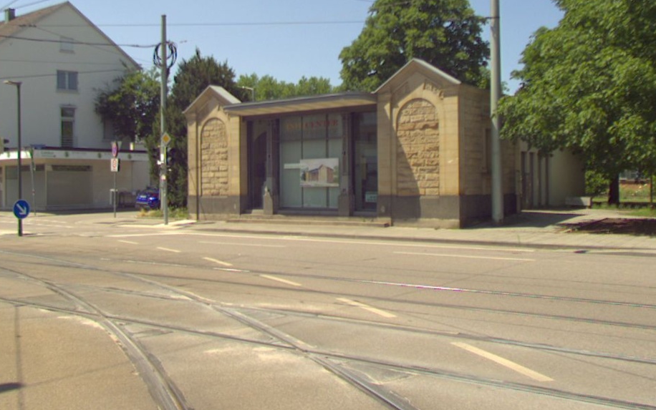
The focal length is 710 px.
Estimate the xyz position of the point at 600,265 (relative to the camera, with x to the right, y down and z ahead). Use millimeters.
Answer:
(4241, 920, 11888)

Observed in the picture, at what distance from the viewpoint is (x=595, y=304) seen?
8.32m

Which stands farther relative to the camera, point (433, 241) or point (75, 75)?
point (75, 75)

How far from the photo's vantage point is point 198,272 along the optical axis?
11.4 meters

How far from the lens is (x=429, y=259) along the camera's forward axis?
1313 centimetres

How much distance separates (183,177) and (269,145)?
5340 millimetres

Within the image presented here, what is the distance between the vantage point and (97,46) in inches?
1926

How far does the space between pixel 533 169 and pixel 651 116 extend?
41.7 ft

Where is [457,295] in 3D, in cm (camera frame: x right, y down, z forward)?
(157, 108, 910)

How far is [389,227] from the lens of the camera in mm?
22520

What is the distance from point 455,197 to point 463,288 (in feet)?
44.9

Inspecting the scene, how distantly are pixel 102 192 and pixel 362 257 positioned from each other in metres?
33.9

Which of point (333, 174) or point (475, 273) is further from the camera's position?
point (333, 174)

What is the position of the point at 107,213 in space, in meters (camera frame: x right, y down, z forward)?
(-11.40, 0.46, 35.81)

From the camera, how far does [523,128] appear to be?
2290cm

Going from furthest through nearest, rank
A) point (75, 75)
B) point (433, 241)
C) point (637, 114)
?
point (75, 75) > point (637, 114) > point (433, 241)

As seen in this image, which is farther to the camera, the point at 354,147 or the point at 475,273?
the point at 354,147

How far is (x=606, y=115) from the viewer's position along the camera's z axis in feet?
63.9

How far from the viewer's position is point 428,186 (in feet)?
77.5

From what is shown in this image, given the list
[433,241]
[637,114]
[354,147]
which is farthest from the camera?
[354,147]

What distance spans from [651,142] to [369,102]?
9053mm

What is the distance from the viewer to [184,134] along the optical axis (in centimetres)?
3210

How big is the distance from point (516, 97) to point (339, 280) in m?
13.8
